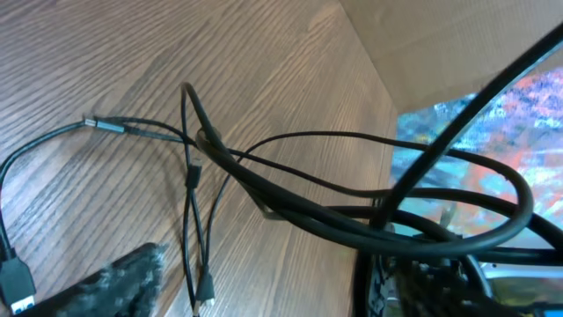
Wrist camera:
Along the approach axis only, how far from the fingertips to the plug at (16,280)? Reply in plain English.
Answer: Along the tool axis, the plug at (16,280) sits beyond the tool tip by 2.6 in.
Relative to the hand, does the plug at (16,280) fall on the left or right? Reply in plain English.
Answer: Measured against the claw, the plug at (16,280) lies left.
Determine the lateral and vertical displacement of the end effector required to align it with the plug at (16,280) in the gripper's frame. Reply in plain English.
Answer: To line the gripper up with the plug at (16,280) in its own frame, it should move 7.2 in to the left and 3.5 in down.
